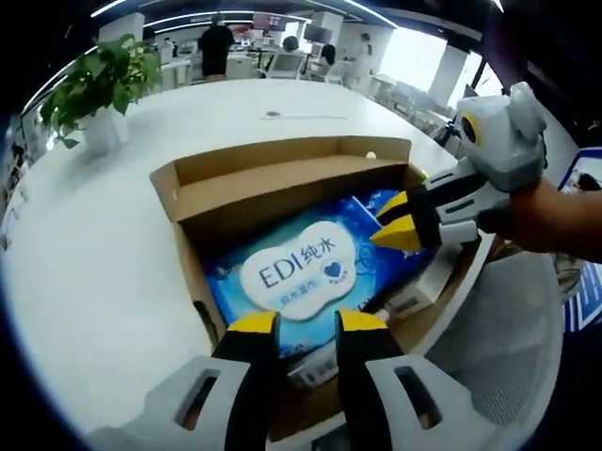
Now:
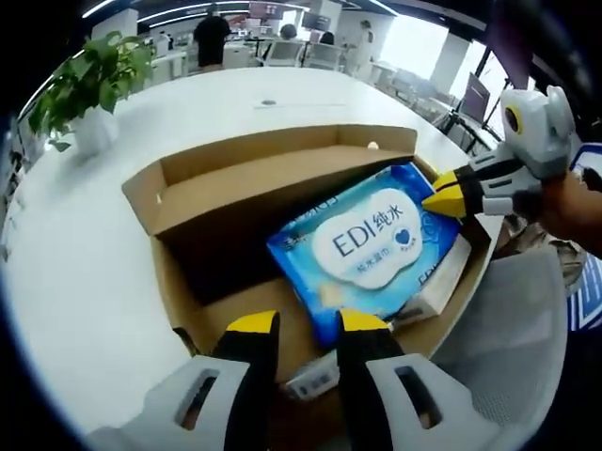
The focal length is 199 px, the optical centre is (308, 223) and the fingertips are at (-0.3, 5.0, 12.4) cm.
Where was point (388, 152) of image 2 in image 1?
[385, 161]
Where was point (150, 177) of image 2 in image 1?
[169, 173]
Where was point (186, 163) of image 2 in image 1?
[199, 165]
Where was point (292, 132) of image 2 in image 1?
[296, 142]
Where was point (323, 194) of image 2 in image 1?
[327, 195]
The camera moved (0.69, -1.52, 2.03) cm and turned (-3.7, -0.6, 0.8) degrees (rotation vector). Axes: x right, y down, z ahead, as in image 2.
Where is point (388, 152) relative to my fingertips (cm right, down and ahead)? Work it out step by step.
In image 1: (385, 161)
Lens distortion: small
With the camera's turn undone = (385, 161) rotated by (3.7, 0.6, -0.8) degrees = (388, 145)
Parallax in y = 145 - 152 = -7 px, too small to triangulate
Depth by eye: about 23.8 cm
Right of the camera: about 10.7 cm
Down from the camera: about -9.5 cm
From the fingertips = (right, down, depth) - fingertips = (10.7, -9.5, 23.8) - (-0.3, 5.0, 12.4) = (11.0, -14.5, 11.4) cm
If I closed now, would that point be between the fingertips? no
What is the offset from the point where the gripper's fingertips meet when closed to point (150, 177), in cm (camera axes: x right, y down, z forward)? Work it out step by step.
In image 1: (169, 173)
Lens distortion: too large to triangulate
Depth by eye: about 13.9 cm
Right of the camera: about -14.9 cm
Down from the camera: about -4.4 cm
From the fingertips = (right, down, depth) - fingertips = (-14.9, -4.4, 13.9) - (-0.3, 5.0, 12.4) = (-14.6, -9.4, 1.5) cm
If I closed now, would that point be between the fingertips? no
